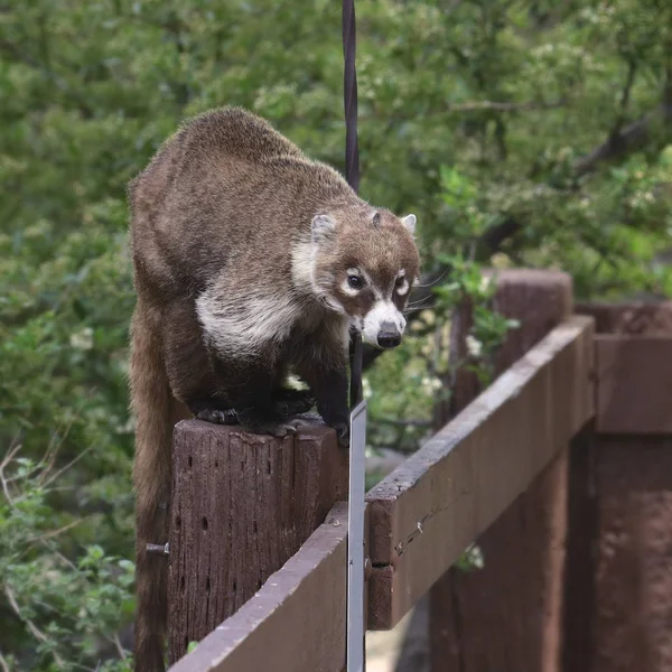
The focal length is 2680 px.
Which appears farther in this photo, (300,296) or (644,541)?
(644,541)

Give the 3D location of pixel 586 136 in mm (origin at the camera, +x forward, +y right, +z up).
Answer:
(10336, 966, 772)

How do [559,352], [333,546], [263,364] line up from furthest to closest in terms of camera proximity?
[559,352] → [263,364] → [333,546]

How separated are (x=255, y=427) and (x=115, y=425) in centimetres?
367

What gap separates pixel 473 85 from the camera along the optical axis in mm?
10164

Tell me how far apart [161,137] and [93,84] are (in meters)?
1.45

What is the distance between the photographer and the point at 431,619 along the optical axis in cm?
784

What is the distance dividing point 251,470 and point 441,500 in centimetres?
101

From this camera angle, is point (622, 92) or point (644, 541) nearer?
point (644, 541)

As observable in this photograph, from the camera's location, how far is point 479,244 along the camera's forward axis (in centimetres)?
976

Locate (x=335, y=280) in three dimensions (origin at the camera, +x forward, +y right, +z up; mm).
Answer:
(5715, -1, 118)

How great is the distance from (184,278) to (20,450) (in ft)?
9.65

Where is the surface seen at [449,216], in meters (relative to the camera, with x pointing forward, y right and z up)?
(9.14, 0.39, 0.41)

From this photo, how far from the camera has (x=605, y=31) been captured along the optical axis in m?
9.82

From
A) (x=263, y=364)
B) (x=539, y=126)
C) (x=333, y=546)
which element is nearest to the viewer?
(x=333, y=546)

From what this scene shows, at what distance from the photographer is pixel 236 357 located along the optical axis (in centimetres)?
571

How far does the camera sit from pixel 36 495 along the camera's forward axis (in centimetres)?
641

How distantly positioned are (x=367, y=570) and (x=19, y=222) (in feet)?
22.9

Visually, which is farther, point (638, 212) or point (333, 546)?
point (638, 212)

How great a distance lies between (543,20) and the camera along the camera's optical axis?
12.5m

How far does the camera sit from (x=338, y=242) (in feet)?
19.0

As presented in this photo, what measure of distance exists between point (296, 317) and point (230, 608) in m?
1.62

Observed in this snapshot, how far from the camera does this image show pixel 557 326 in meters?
7.57
